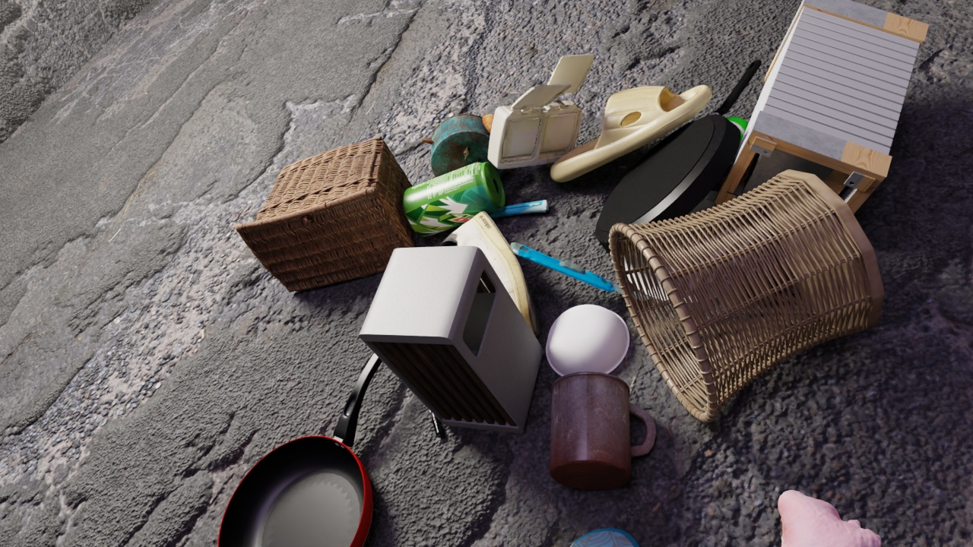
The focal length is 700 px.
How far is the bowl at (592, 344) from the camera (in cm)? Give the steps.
Edge pixels: (546, 340), (630, 340)
True size across the line of sight ≈ 10.6 cm
Apparent size = 630 − 546 = 84 px
Depth = focal length × true size / apparent size = 700 × 10.6 / 84 = 88.3 cm
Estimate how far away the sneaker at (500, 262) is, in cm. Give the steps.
Edge pixels: (442, 242), (538, 333)
True size across the line of sight ≈ 18.5 cm
Apparent size = √((538 − 442)² + (333 − 242)²) = 132 px
Depth = focal length × true size / apparent size = 700 × 18.5 / 132 = 98.1 cm
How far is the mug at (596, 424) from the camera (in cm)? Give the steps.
Edge pixels: (600, 373), (600, 489)
True size across the line of sight ≈ 12.9 cm
Apparent size = 489 − 373 = 116 px
Depth = focal length × true size / apparent size = 700 × 12.9 / 116 = 77.8 cm
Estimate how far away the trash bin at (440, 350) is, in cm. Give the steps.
Edge pixels: (457, 246), (458, 426)
True size across the line of sight ≈ 21.4 cm
Apparent size = √((458 − 457)² + (426 − 246)²) = 180 px
Depth = focal length × true size / apparent size = 700 × 21.4 / 180 = 83.2 cm
